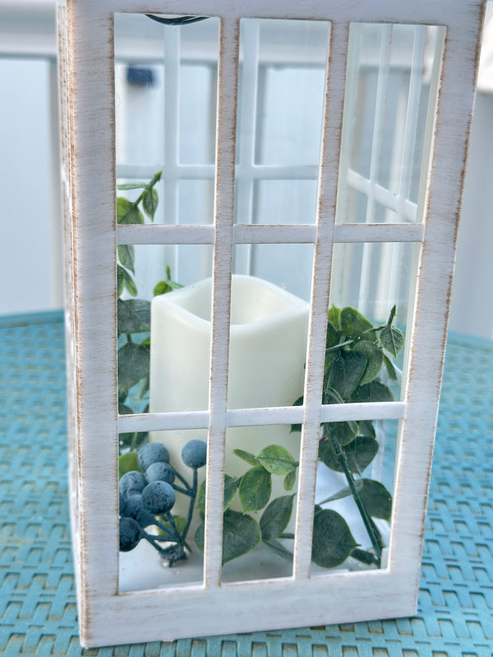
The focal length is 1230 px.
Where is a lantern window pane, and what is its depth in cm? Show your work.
Location: (167, 110)
Edge pixels: (156, 22), (177, 223)
Size in the image = √((177 - 156)² + (223 - 22)²) = 202 px
Real size ≈ 8.8 cm
Distance from the camera = focal length × real size / size in the image = 1230 × 8.8 / 202 = 53.6 cm
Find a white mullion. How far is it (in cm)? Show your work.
Location: (219, 295)
Edge pixels: (211, 587), (231, 19)
Size in the image = √((231 - 211)² + (587 - 19)²) = 568 px
Real size ≈ 24.0 cm
Distance from the camera = focal length × real size / size in the image = 1230 × 24.0 / 568 = 52.0 cm
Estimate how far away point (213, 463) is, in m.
0.544
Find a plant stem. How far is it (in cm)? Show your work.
Location: (358, 501)
Edge pixels: (332, 435), (379, 566)
Size in the image = √((379 - 332)² + (566 - 435)²) = 139 px
Real size ≈ 6.6 cm
Distance from the camera = focal length × real size / size in the image = 1230 × 6.6 / 139 = 58.4 cm
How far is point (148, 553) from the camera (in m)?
0.580
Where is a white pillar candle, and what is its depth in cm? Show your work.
Location: (248, 364)
Edge pixels: (181, 514), (238, 275)
Size in the image = √((238 - 181)² + (514 - 275)²) = 246 px
Real size ≈ 11.0 cm
Distance from the camera = focal length × real size / size in the image = 1230 × 11.0 / 246 = 55.0 cm
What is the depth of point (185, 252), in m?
0.549
